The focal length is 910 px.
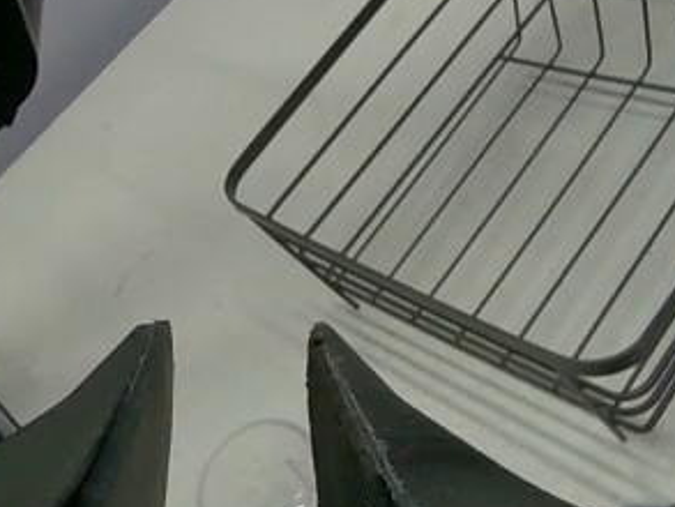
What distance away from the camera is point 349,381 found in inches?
4.39

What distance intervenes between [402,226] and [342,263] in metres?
0.114

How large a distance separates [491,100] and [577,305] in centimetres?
17.6

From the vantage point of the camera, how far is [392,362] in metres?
0.521

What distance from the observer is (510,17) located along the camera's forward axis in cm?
65.1

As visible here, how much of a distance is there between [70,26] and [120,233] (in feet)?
0.978

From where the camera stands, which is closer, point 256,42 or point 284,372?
point 284,372

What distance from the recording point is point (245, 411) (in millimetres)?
547

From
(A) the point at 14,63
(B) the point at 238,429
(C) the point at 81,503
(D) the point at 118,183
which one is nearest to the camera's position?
(C) the point at 81,503

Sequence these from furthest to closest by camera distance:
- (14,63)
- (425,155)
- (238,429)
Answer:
(425,155)
(238,429)
(14,63)

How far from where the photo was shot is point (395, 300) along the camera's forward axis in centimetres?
53.4

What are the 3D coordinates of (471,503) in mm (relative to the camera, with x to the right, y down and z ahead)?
(10, 19, 73)

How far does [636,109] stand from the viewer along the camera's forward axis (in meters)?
0.552

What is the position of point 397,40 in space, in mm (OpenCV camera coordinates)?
(45, -164, 693)

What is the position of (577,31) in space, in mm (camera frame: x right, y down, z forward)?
(159, -149, 612)

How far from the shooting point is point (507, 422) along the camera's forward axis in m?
0.469

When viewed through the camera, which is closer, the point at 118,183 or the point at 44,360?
the point at 44,360

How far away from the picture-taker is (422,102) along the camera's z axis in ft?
2.093

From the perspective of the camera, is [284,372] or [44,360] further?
[44,360]

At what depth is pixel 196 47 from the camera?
2.702 ft

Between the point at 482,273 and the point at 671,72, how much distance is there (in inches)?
6.71

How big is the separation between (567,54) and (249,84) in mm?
267

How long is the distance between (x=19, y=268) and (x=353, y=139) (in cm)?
30.7
